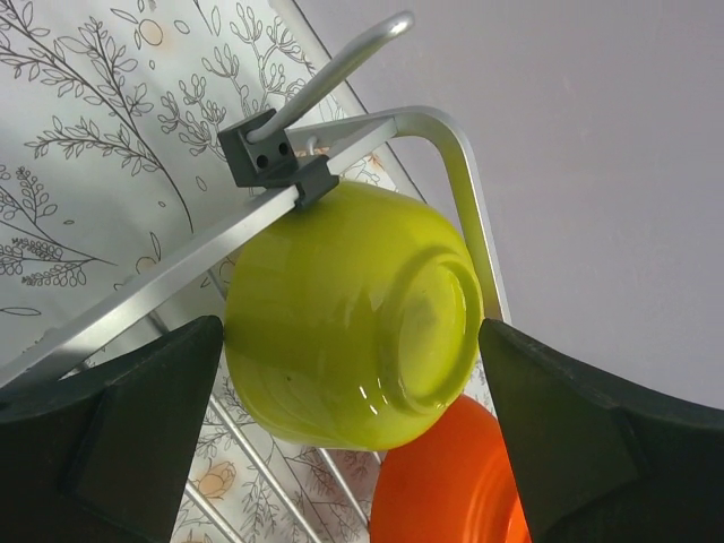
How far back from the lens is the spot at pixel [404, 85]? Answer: 256 mm
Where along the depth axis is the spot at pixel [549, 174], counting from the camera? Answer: 269 mm
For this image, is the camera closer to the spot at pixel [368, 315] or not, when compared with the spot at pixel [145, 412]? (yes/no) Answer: no
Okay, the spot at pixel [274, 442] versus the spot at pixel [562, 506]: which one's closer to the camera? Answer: the spot at pixel [562, 506]
